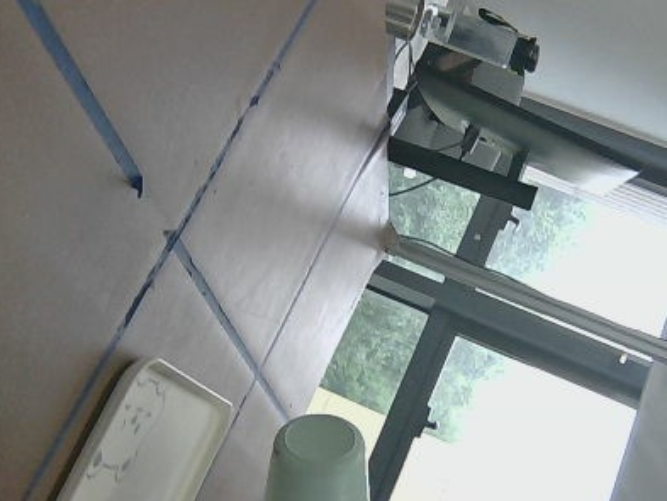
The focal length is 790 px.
far object the point at x=516, y=157 vs the point at x=333, y=445:
the point at x=516, y=157
camera proximity the point at x=84, y=471 vs the point at x=162, y=489:
the point at x=84, y=471
farther item, the point at x=258, y=124 vs the point at x=279, y=248:
the point at x=279, y=248
